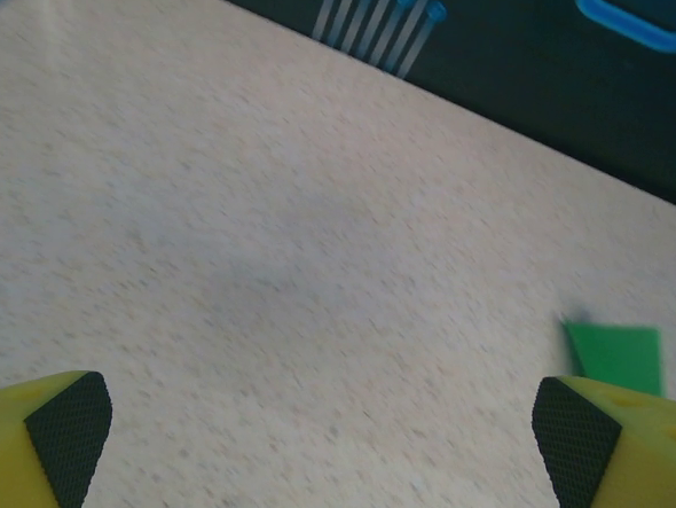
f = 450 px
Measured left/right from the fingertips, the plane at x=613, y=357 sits 23.8 cm to the right.
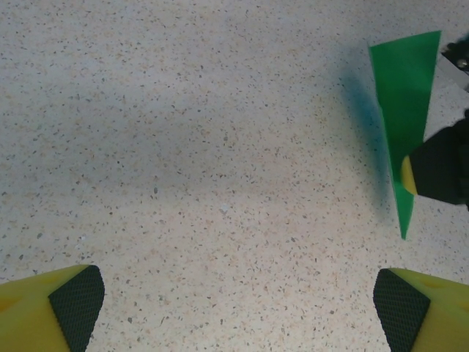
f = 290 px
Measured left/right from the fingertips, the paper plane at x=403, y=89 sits 16.2 cm to the right.
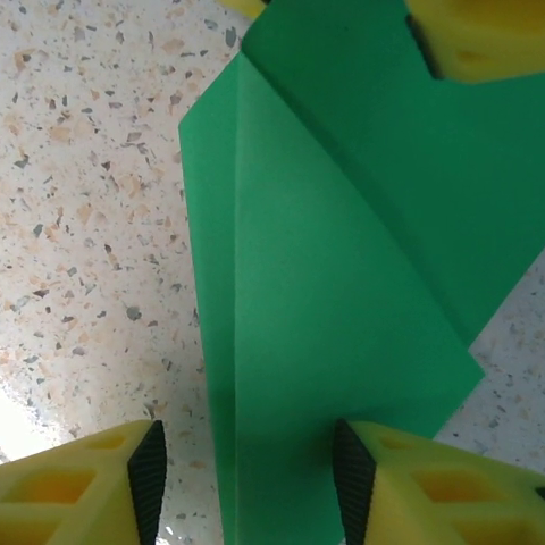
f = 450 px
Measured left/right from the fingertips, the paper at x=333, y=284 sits 1.8 cm to the right.
